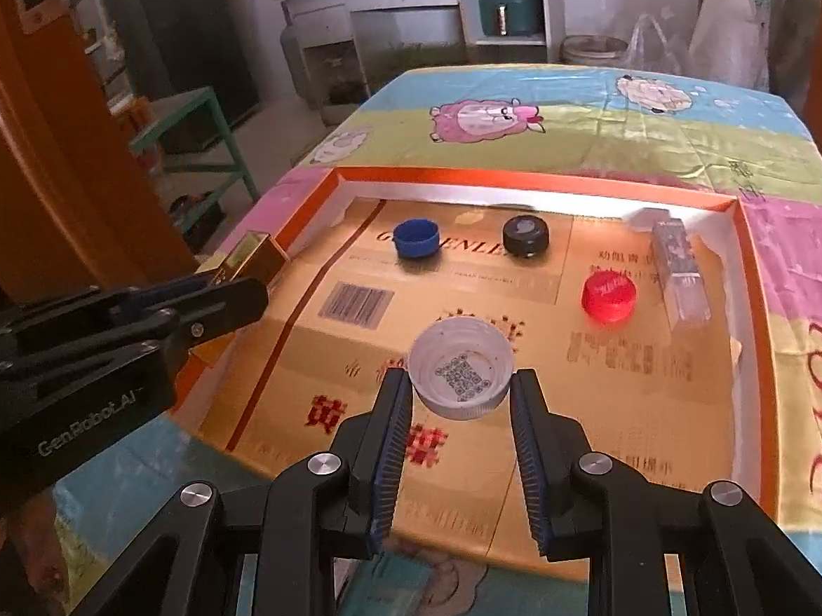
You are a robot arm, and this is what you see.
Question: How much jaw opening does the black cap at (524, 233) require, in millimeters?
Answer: Approximately 29 millimeters.

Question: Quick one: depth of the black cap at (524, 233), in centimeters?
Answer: It's 27.0 centimeters away.

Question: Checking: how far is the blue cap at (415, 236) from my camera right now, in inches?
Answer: Depth: 11.3 inches.

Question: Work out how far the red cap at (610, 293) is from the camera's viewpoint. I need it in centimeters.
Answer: About 22.2 centimeters from the camera.

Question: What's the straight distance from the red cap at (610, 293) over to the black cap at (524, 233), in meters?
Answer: About 0.071 meters, straight-line.

